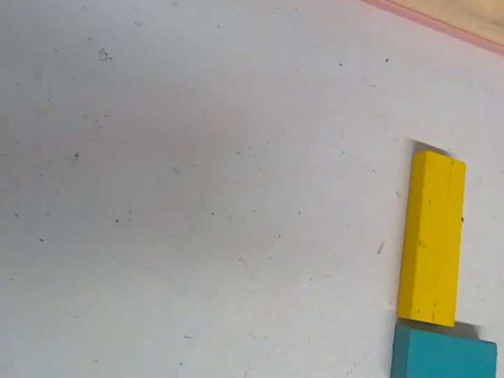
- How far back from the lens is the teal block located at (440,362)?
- Its depth is about 10.0 inches.
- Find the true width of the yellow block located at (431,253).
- Somewhere near 1.3 inches.
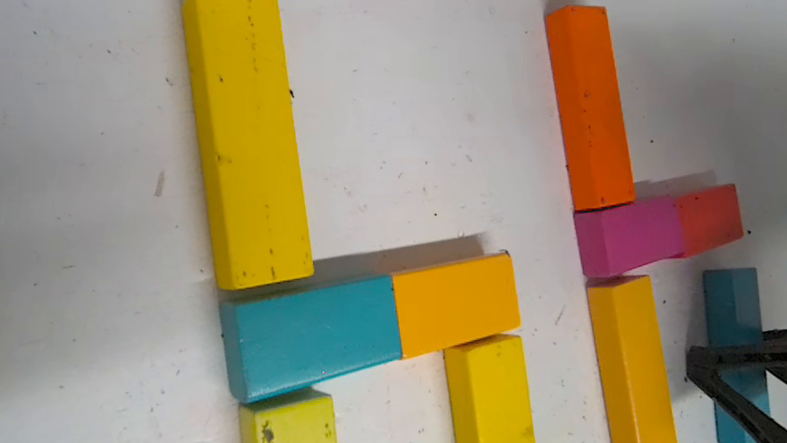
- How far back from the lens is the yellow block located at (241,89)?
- Its depth is about 7.6 inches.
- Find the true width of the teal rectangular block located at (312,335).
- Somewhere near 1.1 inches.
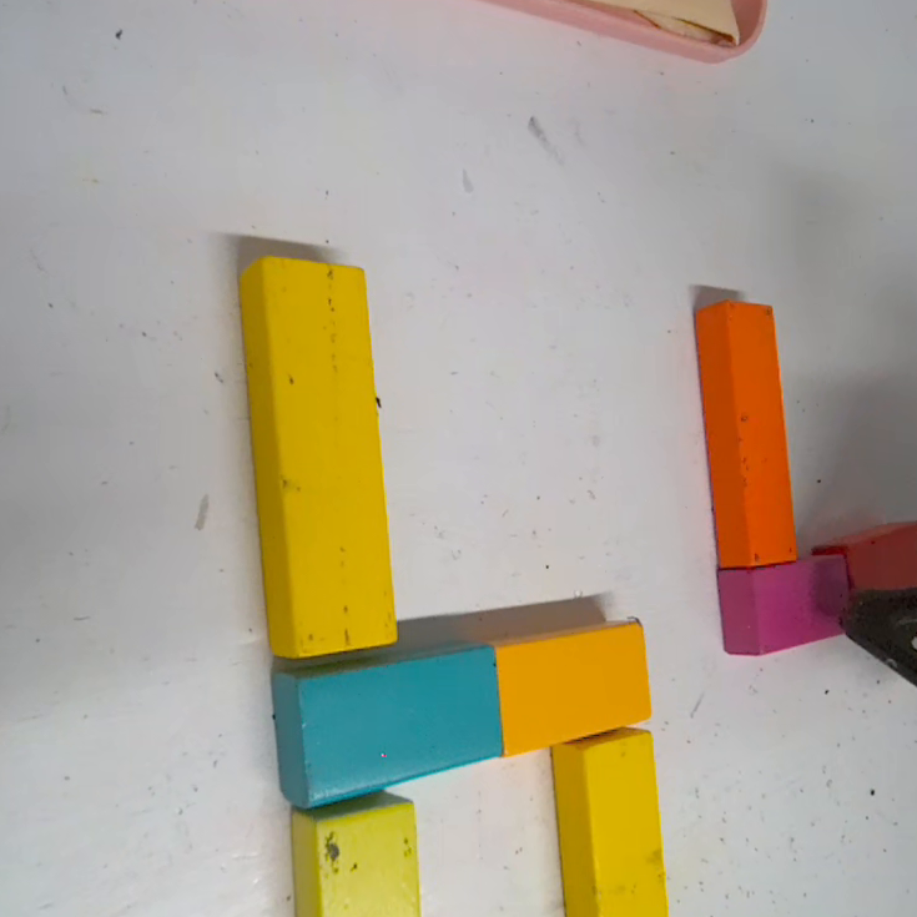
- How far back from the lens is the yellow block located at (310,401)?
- Its depth is about 8.0 inches.
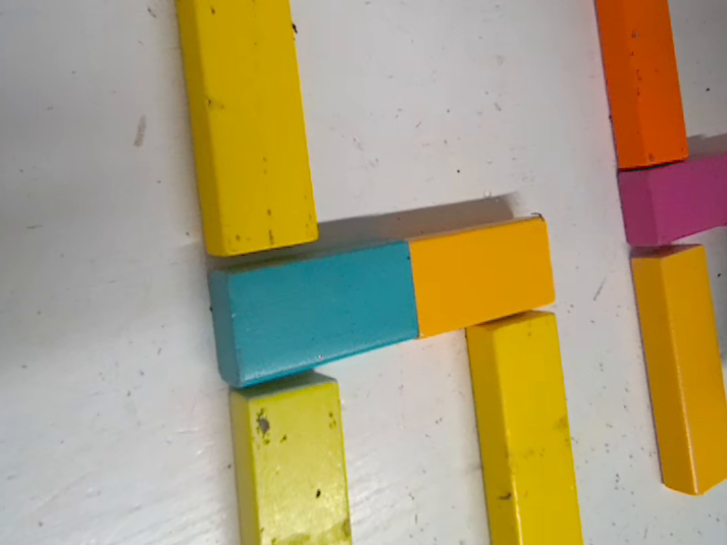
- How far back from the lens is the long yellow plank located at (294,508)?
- Its depth is about 7.4 inches.
